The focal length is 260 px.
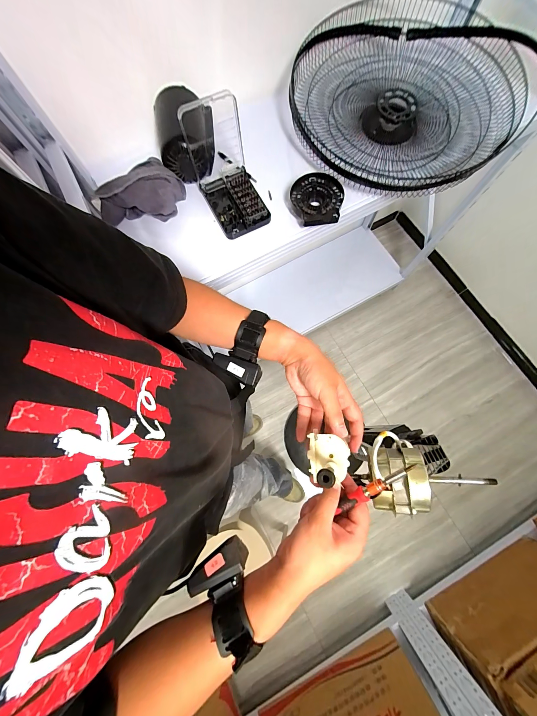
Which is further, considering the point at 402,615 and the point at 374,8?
the point at 402,615

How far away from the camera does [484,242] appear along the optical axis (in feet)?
4.38

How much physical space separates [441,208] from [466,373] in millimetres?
884

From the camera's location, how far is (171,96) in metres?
0.58

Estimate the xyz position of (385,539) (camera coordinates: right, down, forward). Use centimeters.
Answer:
(54.0, 83.5, 119.3)

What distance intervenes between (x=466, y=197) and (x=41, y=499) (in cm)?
139.9

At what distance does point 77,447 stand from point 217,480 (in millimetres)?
226

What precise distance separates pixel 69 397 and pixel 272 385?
4.146ft

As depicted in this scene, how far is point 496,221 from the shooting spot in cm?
122.8

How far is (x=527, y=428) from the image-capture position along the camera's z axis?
1366 mm

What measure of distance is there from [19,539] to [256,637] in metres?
0.24

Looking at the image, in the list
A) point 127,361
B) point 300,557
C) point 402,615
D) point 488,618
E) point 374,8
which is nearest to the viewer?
point 127,361

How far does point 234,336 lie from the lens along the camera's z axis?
14.26 inches

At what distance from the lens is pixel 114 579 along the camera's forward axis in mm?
207

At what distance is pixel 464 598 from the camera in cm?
96.0

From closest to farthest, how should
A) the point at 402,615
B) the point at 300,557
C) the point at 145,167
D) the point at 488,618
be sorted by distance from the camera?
the point at 300,557 < the point at 145,167 < the point at 488,618 < the point at 402,615

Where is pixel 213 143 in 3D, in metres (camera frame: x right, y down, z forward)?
(-0.127, -0.493, 0.595)

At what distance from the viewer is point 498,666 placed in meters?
0.73

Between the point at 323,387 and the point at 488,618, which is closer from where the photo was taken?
the point at 323,387

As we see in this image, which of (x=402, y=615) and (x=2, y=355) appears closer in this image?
(x=2, y=355)

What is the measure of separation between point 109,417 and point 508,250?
1.99 m

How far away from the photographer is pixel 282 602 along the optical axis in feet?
0.85

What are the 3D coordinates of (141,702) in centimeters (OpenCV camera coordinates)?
(-11.6, 31.5, 23.6)
